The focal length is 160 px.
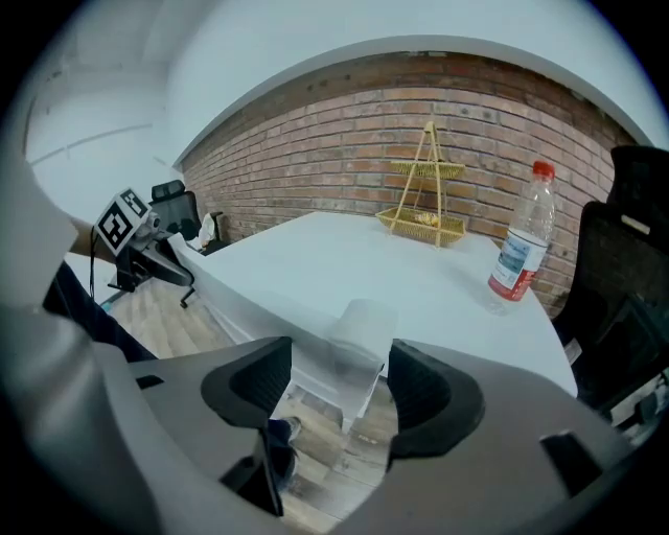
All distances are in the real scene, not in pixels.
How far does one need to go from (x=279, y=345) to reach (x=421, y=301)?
0.170 m

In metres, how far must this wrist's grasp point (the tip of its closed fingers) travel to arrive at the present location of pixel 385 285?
0.129

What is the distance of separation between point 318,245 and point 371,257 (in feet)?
0.452

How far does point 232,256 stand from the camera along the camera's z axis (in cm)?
33.8

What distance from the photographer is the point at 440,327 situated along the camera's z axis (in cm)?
14.8

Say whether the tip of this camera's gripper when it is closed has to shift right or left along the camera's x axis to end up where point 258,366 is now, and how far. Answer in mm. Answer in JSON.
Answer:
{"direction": "left", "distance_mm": 27}

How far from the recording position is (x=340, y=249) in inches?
13.90

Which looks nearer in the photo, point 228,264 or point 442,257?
point 228,264

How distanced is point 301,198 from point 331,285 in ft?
2.438

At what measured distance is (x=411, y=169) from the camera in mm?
371

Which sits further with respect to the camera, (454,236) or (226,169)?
(226,169)

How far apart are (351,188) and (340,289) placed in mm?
597

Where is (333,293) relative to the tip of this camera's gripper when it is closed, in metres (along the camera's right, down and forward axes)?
(0.005, -0.014, 0.094)

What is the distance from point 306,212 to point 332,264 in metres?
0.664

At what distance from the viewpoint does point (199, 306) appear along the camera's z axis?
1.181 meters

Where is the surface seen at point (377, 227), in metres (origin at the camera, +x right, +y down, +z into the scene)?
(0.150, -0.127, 0.547)

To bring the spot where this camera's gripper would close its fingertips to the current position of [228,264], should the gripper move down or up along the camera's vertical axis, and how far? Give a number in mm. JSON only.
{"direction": "up", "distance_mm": 49}

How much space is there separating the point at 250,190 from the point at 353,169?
79.0 cm

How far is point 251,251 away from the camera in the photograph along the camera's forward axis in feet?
1.144

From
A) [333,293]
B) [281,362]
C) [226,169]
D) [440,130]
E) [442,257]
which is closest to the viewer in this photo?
[281,362]

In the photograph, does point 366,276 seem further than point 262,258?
No

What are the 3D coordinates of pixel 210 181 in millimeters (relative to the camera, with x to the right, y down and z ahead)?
(-1230, -803, 1216)

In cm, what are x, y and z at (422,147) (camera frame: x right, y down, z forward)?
(31.9, -42.2, 46.2)

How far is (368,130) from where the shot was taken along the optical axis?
1.699 feet

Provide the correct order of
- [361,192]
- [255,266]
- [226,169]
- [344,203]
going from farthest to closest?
[226,169] → [344,203] → [361,192] → [255,266]

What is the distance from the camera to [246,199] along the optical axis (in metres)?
1.054

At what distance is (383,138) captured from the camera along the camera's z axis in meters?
0.511
